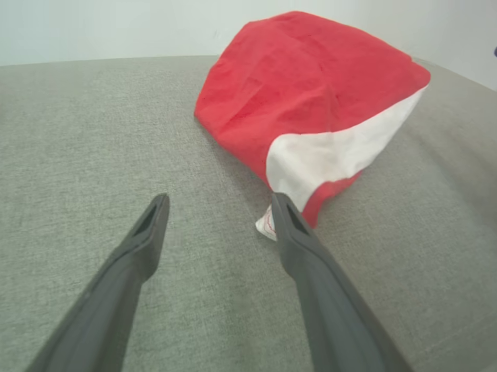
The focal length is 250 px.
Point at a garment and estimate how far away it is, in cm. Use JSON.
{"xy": [301, 83], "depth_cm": 19.3}
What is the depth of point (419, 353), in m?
0.13
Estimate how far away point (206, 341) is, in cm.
12.8
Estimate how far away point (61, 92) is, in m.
0.27
